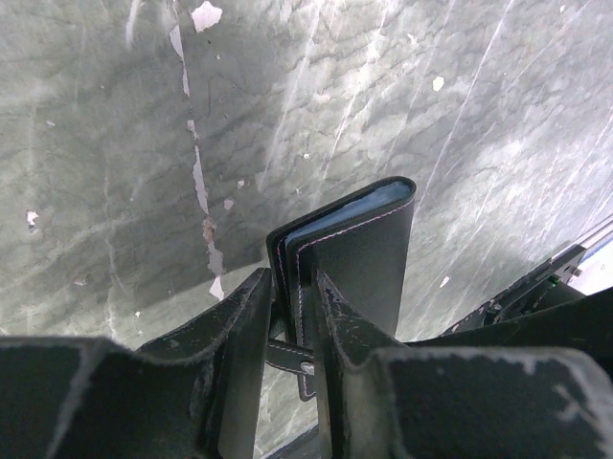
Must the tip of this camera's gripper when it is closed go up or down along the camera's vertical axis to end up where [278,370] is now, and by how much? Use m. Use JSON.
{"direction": "down", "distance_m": 0.059}

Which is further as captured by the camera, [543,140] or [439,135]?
[543,140]

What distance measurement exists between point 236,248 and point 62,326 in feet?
0.209

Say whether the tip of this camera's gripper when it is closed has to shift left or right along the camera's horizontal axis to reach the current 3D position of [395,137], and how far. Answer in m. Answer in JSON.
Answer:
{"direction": "right", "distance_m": 0.040}

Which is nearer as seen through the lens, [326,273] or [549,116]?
[326,273]

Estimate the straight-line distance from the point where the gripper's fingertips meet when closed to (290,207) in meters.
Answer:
0.030

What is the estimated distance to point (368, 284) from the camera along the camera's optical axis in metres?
0.178

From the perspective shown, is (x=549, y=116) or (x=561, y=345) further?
(x=549, y=116)

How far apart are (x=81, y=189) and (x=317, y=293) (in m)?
0.081

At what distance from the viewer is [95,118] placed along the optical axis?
99 millimetres

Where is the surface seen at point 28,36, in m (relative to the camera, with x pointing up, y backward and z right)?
(0.044, -0.084, -0.063)

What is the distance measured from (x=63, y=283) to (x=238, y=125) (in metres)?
0.074

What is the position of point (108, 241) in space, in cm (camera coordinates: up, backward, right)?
(-0.3, -11.7, -6.2)

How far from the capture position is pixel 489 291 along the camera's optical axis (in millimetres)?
355

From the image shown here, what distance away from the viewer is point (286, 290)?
15.2cm

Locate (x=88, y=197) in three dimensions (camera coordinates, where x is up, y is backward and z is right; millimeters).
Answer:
(10, -107, -63)

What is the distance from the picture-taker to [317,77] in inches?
5.22

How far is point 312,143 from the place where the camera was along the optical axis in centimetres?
14.6

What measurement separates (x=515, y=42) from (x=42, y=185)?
0.218m

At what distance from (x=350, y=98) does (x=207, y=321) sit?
0.326ft

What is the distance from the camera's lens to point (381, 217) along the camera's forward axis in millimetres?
158

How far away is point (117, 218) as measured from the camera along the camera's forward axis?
11.5 centimetres

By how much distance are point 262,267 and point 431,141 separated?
10.6 cm

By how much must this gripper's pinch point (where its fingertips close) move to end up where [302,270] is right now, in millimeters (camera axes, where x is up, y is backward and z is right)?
(4, 3, -3)

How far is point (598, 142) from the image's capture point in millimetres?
333

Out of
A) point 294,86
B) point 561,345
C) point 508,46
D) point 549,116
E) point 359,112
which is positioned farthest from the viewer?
point 549,116

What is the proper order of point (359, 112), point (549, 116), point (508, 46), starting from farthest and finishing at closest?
point (549, 116)
point (508, 46)
point (359, 112)
